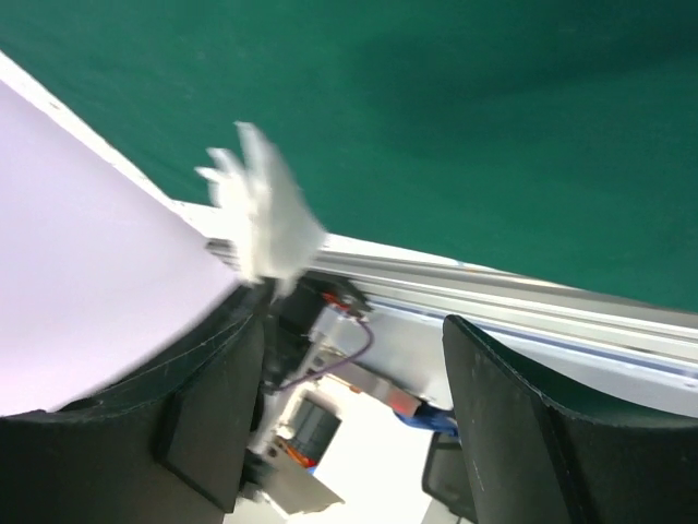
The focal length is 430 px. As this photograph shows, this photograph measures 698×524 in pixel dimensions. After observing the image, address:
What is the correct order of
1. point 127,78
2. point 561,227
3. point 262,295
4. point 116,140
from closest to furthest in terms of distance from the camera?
point 262,295
point 561,227
point 127,78
point 116,140

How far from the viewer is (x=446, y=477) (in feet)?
7.495

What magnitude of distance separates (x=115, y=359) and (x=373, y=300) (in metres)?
0.473

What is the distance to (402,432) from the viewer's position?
8.432 feet

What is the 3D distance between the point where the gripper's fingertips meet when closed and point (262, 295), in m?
0.067

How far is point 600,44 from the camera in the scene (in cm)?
13.6

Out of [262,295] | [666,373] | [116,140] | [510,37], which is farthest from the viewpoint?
[116,140]

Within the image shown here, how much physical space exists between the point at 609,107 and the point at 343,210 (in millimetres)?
220

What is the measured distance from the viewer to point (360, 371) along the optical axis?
39.47 inches

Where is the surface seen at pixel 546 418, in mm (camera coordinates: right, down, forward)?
(30, 24, 68)

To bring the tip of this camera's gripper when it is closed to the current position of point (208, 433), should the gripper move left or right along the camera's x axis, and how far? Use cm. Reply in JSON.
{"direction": "left", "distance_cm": 3.1}

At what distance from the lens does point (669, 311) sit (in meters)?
0.245

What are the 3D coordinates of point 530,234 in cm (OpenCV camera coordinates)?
(9.9, -2.0, 24.5)

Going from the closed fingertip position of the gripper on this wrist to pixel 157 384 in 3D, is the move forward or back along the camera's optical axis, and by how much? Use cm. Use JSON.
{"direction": "back", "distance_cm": 6.5}

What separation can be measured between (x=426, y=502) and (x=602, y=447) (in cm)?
261.9

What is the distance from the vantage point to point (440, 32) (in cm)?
16.2

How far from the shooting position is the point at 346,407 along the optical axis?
290.9cm

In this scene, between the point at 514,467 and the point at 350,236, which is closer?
the point at 514,467

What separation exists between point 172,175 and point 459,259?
0.366m

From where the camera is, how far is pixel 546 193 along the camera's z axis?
209 millimetres

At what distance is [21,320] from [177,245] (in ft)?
0.817

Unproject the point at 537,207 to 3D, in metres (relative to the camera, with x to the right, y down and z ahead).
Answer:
(0.093, -0.032, 0.222)

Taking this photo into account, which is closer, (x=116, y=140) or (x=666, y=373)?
(x=666, y=373)

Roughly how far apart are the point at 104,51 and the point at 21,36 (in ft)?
0.413

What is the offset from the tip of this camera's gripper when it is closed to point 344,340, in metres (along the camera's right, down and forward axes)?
(-0.025, 0.118, 0.670)

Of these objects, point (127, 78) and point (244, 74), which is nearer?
point (244, 74)

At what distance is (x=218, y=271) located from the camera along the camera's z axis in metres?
0.817
